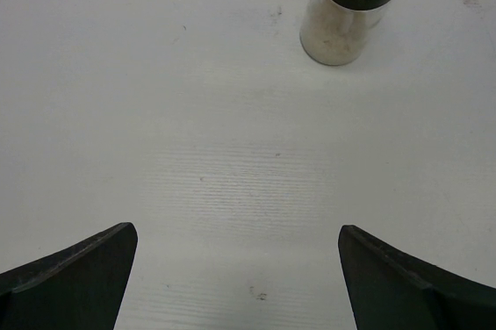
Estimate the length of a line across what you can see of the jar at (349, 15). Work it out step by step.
Actual size: about 5.7 cm
Edge pixels: (308, 5), (377, 23)
Size in the image = sqrt((377 - 308)^2 + (23 - 5)^2) = 71 px
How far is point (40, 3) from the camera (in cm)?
34.0
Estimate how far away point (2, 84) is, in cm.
32.9
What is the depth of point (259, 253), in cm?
30.6
